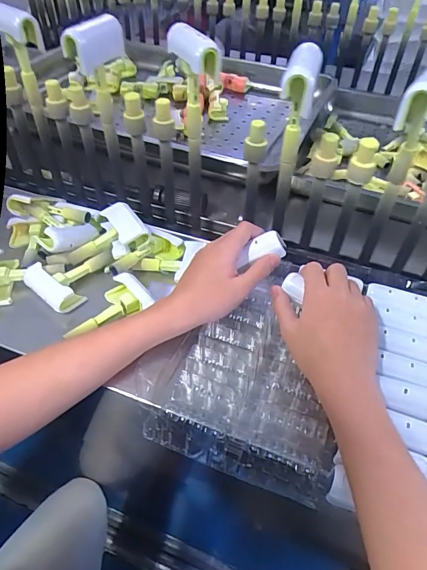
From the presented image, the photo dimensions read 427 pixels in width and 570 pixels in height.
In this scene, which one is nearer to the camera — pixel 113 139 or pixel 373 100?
pixel 113 139

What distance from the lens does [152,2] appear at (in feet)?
2.502

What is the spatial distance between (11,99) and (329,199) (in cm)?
46.4

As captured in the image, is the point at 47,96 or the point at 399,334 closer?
the point at 399,334

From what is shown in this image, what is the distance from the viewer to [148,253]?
523mm

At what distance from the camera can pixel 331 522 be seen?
1.577 ft

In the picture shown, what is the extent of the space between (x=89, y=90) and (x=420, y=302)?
43.7 centimetres

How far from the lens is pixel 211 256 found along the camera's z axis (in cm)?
42.0

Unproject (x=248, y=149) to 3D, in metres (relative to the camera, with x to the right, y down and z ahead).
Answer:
(0.037, -0.144, 0.426)

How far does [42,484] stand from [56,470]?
0.055 meters

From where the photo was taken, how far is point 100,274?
0.514 metres

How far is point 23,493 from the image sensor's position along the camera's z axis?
104.0cm

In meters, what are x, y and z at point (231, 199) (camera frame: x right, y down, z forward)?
(0.030, -0.144, 0.670)

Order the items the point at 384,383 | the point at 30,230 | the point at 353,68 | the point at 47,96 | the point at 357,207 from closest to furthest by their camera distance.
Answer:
the point at 384,383 < the point at 47,96 < the point at 30,230 < the point at 357,207 < the point at 353,68

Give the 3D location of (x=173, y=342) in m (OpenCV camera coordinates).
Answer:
(-0.044, 0.062, 0.436)

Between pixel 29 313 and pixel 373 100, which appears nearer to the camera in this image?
pixel 29 313

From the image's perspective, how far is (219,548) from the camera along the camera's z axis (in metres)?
1.006

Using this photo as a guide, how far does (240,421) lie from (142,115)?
1.129 ft

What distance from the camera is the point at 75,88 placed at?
445 millimetres

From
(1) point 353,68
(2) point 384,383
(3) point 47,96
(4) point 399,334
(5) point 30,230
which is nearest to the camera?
(2) point 384,383

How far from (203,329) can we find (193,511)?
0.858m

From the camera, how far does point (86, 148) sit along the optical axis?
0.513 m

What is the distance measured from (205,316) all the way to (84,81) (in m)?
0.285
